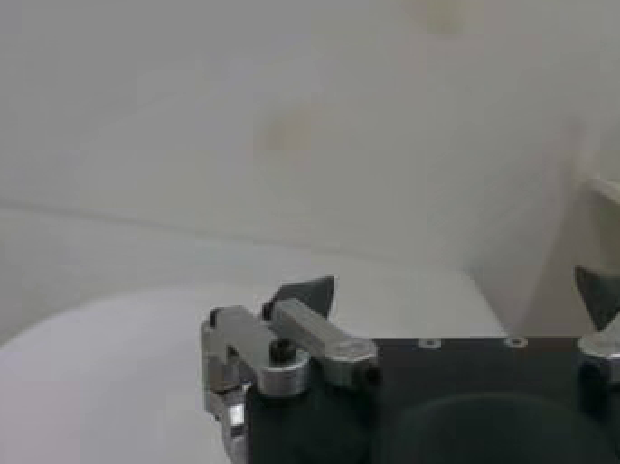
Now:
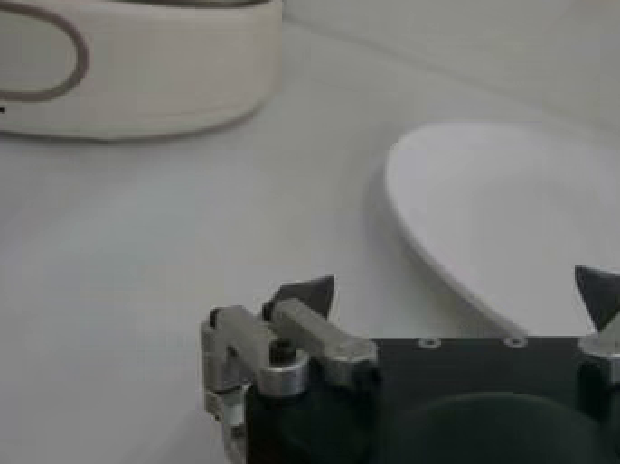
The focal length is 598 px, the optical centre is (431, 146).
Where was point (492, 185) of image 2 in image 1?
[130, 365]
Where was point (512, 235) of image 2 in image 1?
[130, 425]
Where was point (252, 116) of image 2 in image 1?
out of view
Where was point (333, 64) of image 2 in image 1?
out of view
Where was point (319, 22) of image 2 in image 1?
out of view
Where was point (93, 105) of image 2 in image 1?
out of view
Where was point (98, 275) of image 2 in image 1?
out of view
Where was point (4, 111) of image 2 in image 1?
out of view
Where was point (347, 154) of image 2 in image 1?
out of view
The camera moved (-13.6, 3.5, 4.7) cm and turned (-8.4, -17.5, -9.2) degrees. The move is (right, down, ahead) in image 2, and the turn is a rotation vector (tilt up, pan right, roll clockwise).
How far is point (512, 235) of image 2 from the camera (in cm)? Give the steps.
Match in image 1: (130, 425)
Lens distortion: small
Corrected for the turn = (130, 425) rotated by (8.4, 17.5, 9.2) degrees = (315, 273)
Parallax in x = 315 - 512 = -197 px
Pixels from centre = 315 - 431 = -116 px
Depth = (focal length * move right - pixels from centre * move ahead) / parallax = (598 * (-13.6) - (-116) * 4.7) / (-197) = (-8132.8 - (-545.2)) / (-197) = -7587.6 / (-197) = 38.5 cm
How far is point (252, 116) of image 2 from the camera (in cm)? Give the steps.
Match in image 1: out of view, so can't triangulate
Depth by eye ~ 44.8 cm
